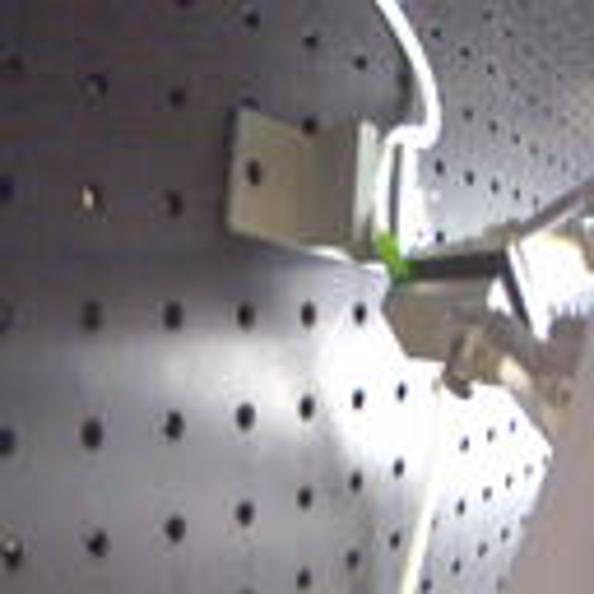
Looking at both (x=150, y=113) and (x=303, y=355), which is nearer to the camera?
(x=150, y=113)

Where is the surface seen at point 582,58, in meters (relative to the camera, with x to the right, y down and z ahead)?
(0.217, -0.141, 0.318)

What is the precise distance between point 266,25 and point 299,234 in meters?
0.05

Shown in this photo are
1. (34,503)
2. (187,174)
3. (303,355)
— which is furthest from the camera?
(303,355)

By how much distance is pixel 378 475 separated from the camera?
0.619 ft

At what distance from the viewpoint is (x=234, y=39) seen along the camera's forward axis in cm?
14.6

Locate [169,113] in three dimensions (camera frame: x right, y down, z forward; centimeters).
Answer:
(-3.8, -4.1, 13.5)

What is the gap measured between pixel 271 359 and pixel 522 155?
0.18 meters

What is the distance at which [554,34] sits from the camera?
0.29 meters

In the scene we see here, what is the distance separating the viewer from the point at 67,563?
118 mm

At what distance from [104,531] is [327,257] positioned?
0.10 meters

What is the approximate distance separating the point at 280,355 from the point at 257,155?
0.05 m

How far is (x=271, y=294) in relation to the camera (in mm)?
157

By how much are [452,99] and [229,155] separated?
0.395 ft

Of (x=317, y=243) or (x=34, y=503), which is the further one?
(x=317, y=243)

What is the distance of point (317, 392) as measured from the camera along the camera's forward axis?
0.17 metres

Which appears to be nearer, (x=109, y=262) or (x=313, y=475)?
(x=109, y=262)

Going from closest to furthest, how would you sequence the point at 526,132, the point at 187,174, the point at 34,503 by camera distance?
the point at 34,503, the point at 187,174, the point at 526,132

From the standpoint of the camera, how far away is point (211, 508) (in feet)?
0.48

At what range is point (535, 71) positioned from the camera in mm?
268

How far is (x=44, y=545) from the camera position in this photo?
11.4 centimetres

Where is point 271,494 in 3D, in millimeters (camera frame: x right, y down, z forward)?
(-10, 49, 159)

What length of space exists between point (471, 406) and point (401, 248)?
106 mm
